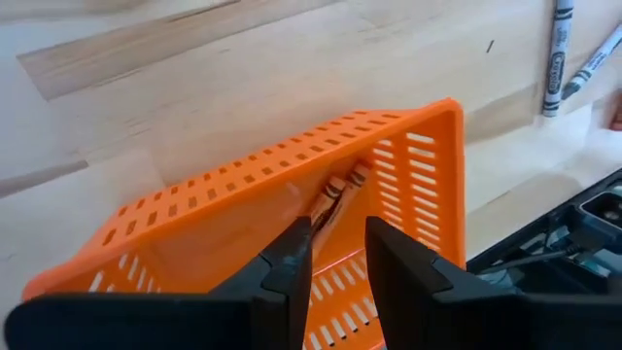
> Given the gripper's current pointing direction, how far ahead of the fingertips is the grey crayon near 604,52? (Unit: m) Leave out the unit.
0.15
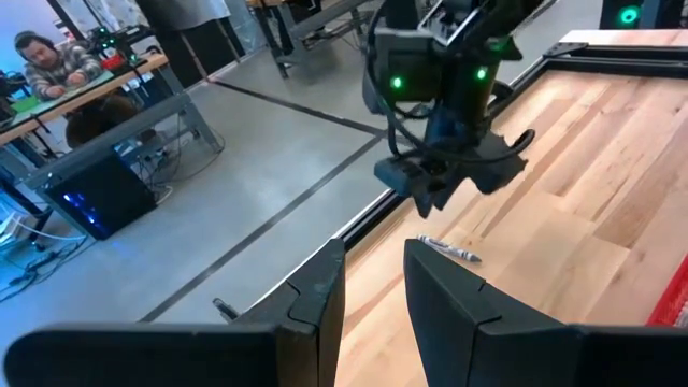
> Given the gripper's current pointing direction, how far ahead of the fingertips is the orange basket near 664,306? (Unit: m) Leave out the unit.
0.15
